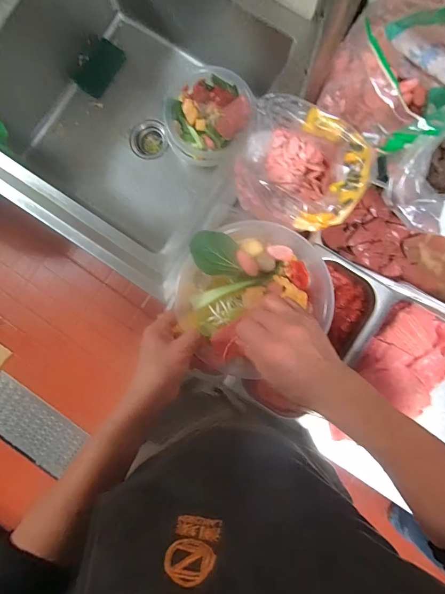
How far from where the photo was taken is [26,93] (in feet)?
2.829

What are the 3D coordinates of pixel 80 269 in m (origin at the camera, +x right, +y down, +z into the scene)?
(-0.666, -0.129, 1.504)

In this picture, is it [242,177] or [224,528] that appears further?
[242,177]

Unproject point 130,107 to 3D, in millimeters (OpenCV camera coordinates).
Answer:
(-265, -545, 927)

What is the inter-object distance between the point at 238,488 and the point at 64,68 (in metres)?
1.126

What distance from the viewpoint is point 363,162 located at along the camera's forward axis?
490 millimetres

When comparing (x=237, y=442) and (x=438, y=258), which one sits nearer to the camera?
(x=237, y=442)

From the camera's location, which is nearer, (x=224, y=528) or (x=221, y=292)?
(x=224, y=528)

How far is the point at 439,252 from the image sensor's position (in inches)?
25.27

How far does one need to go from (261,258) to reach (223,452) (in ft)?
0.896

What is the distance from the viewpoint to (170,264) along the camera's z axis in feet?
2.168

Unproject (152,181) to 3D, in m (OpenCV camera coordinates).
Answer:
(-0.204, -0.336, 0.934)

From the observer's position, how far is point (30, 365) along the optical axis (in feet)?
4.938

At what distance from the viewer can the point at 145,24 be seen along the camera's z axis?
36.59 inches

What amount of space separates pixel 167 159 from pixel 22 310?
41.73 inches

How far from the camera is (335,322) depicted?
0.633m

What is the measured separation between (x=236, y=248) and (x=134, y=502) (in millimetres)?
338

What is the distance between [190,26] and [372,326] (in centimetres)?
89.0

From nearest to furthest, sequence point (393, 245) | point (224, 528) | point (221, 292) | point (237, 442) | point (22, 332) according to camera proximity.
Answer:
1. point (224, 528)
2. point (237, 442)
3. point (221, 292)
4. point (393, 245)
5. point (22, 332)

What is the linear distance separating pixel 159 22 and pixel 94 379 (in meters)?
1.380

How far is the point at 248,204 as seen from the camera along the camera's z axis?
0.561m

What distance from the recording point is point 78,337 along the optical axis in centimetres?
152.8

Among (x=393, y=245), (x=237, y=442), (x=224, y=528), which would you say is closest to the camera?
(x=224, y=528)
